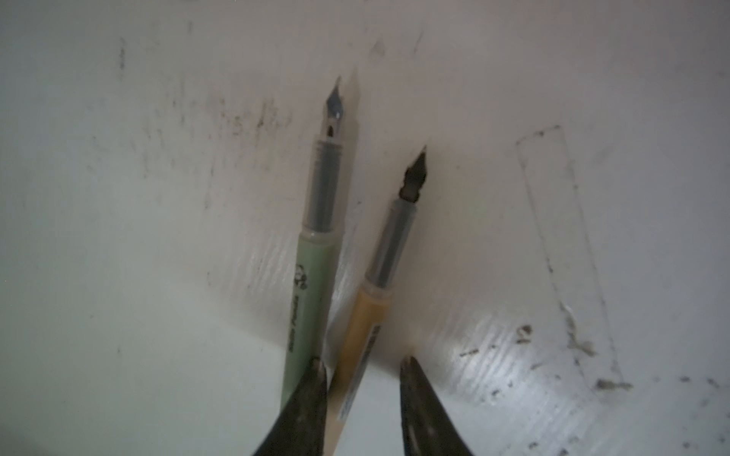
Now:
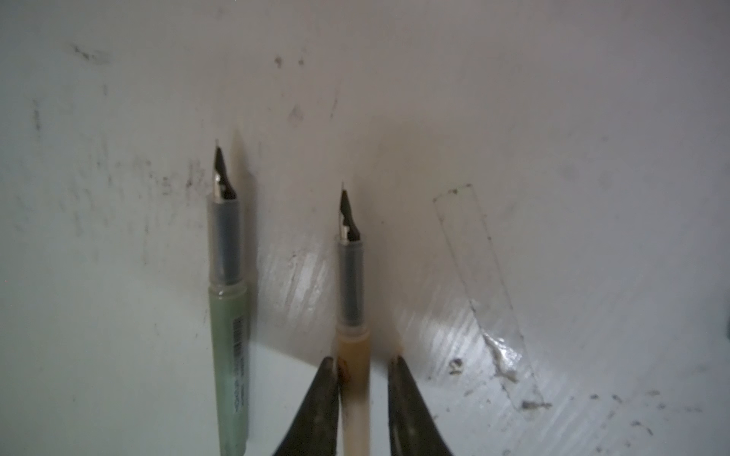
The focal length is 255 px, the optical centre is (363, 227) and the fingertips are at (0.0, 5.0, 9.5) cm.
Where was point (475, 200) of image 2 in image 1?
[562, 144]
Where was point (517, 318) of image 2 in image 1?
[599, 280]
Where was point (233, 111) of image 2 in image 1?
[313, 48]
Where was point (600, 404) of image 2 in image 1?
[691, 388]
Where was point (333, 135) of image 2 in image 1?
[414, 73]
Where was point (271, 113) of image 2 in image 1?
[352, 50]
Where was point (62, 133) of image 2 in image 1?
[144, 71]
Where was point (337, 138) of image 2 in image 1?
[418, 76]
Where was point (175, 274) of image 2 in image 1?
[235, 220]
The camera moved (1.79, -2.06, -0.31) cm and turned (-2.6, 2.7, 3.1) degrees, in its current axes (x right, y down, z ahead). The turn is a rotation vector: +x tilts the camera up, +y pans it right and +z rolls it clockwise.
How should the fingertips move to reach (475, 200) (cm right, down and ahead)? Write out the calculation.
Same point in image 1: (562, 144)
Lens distortion: small
With the camera's turn undone = (562, 144) rotated by (2.6, -2.7, -3.1) degrees = (541, 124)
Shift in y = 124 - 200 = -76 px
Pixels from centre = 124 - 227 = -103 px
Depth = (focal length · move down - pixels from centre · move ahead) / shift = (255 · (-2.06) - (-103) · (-0.31)) / (-76) = (-525.3 - 31.93) / (-76) = -557.23 / (-76) = 7.3 cm
Right of the camera = (x - centre x) · depth / focal length = (475 - 363) · 7.3 / 255 = 3.2 cm
Down from the camera = (y - centre y) · depth / focal length = (200 - 227) · 7.3 / 255 = -0.8 cm
Offset = (right, down, depth) - fingertips = (3.2, -0.8, 7.3) - (0.0, 5.0, 9.5) = (3.2, -5.8, -2.2) cm
Would closing now pinch that exact spot? no
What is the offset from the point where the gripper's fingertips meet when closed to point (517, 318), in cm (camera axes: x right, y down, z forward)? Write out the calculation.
Same point in image 1: (599, 280)
Lens distortion: small
With the camera's turn undone = (599, 280) rotated by (2.6, -2.7, -3.1) degrees = (578, 254)
Shift in y = 254 - 318 = -64 px
Pixels from centre = 254 - 227 = 27 px
Depth = (focal length · move down - pixels from centre · move ahead) / shift = (255 · (-2.06) - 27 · (-0.31)) / (-64) = (-525.3 - (-8.37)) / (-64) = -516.93 / (-64) = 8.1 cm
Right of the camera ≈ 4.9 cm
Down from the camera ≈ 2.7 cm
Offset = (right, down, depth) - fingertips = (4.9, 2.7, 8.1) - (0.0, 5.0, 9.5) = (4.9, -2.3, -1.4) cm
Would closing now pinch that exact spot? no
